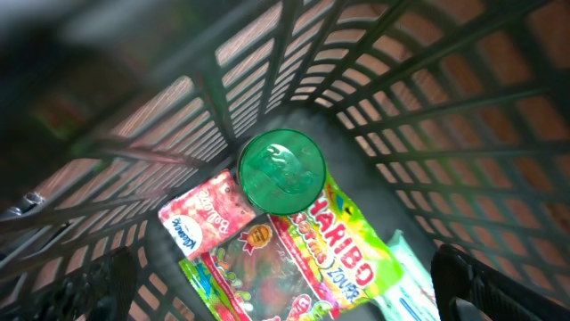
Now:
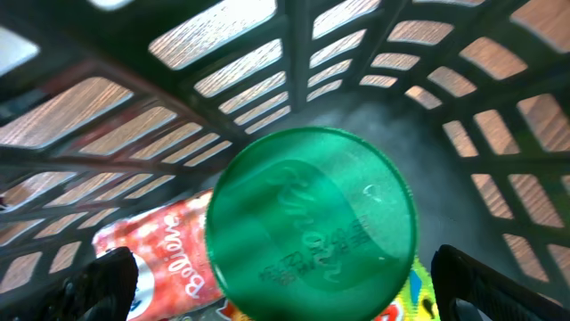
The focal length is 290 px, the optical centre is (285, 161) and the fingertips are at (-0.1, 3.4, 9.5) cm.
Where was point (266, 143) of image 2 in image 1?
[259, 138]
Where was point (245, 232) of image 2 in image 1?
[257, 177]
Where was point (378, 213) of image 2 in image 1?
[308, 159]
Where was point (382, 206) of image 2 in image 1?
[310, 155]
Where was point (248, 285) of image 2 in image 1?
[263, 199]
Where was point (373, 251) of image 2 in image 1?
[309, 174]
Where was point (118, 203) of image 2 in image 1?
[167, 191]
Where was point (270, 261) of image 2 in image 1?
[270, 187]
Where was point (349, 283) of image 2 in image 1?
[302, 189]
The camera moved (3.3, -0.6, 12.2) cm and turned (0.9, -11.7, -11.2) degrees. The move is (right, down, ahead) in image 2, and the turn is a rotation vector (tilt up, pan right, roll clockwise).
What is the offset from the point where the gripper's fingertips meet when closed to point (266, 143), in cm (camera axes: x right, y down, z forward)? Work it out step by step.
Same point in image 1: (259, 138)
Lens distortion: small
Corrected for the turn = (259, 138) rotated by (-0.9, 11.7, 11.2) degrees = (323, 144)
Disparity in x = 323 - 266 = 57 px
Pixels from centre = 323 - 285 = 38 px
Depth = (focal length × move right - pixels from centre × move ahead) / disparity = (290 × 3.3 - 38 × 12.2) / 57 = (957 - 463.6) / 57 = 493.4 / 57 = 8.7 cm
Right of the camera = (x - centre x) × depth / focal length = (266 - 285) × 8.7 / 290 = -0.6 cm
Down from the camera = (y - centre y) × depth / focal length = (143 - 161) × 8.7 / 290 = -0.5 cm
From the fingertips = (right, down, depth) - fingertips = (-0.6, -0.5, 8.7) - (-0.1, 3.4, 9.5) = (-0.5, -3.9, -0.8) cm
If I closed now, would that point be between the fingertips? no
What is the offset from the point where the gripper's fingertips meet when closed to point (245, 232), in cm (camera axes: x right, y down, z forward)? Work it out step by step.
Same point in image 1: (257, 177)
Lens distortion: small
Corrected for the turn = (257, 177) rotated by (-0.9, 11.7, 11.2) degrees = (313, 182)
Disparity in x = 313 - 245 = 68 px
Pixels from centre = 313 - 285 = 28 px
Depth = (focal length × move right - pixels from centre × move ahead) / disparity = (290 × 3.3 - 28 × 12.2) / 68 = (957 - 341.6) / 68 = 615.4 / 68 = 9.0 cm
Right of the camera = (x - centre x) × depth / focal length = (245 - 285) × 9.0 / 290 = -1.2 cm
Down from the camera = (y - centre y) × depth / focal length = (232 - 161) × 9.0 / 290 = 2.2 cm
From the fingertips = (right, down, depth) - fingertips = (-1.2, 2.2, 9.0) - (-0.1, 3.4, 9.5) = (-1.1, -1.2, -0.5) cm
If I closed now, would that point be between the fingertips? maybe
